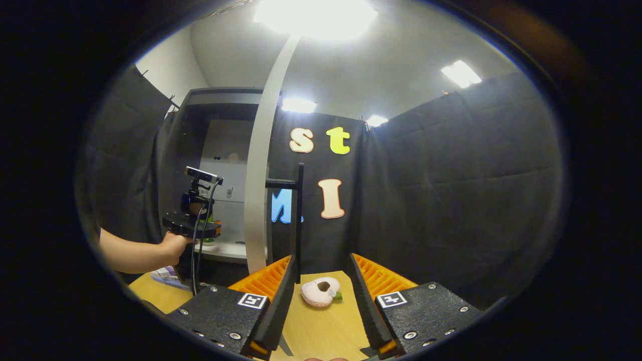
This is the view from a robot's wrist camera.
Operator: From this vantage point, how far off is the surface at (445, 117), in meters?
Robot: It's roughly 0.697 meters from the lens.
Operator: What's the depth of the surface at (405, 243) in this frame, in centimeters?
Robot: 76.4 centimeters from the camera.
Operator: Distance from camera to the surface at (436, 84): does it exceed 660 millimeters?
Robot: Yes.
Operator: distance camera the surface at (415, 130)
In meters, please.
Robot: Depth: 0.888 meters.
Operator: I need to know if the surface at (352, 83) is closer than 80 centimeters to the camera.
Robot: No.
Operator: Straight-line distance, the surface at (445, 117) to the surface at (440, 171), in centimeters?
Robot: 41.6 centimeters or so.
